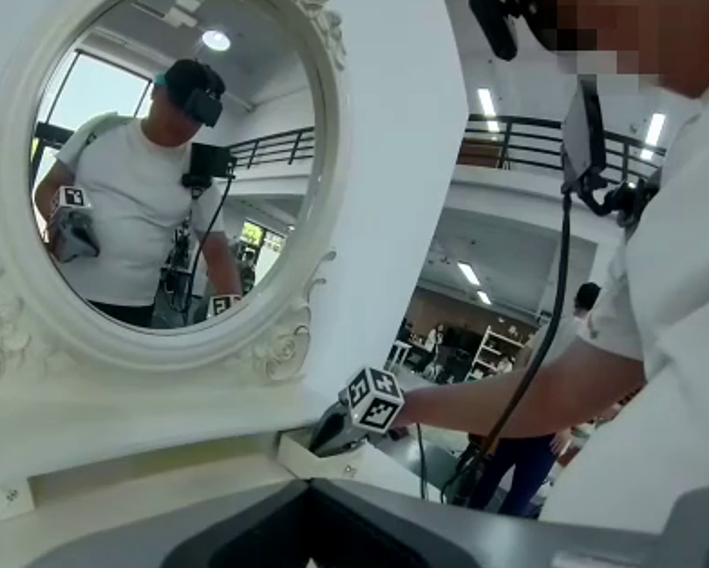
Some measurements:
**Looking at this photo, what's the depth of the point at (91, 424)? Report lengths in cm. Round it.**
Maybe 21 centimetres.

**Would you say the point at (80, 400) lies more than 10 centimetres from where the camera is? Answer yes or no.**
yes

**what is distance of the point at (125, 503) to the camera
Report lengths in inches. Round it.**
8 inches, roughly.

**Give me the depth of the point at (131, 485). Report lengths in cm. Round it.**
About 22 centimetres.

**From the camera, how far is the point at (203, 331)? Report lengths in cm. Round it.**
Estimated at 40 centimetres.

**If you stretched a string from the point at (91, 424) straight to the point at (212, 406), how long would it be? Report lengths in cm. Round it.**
roughly 20 centimetres

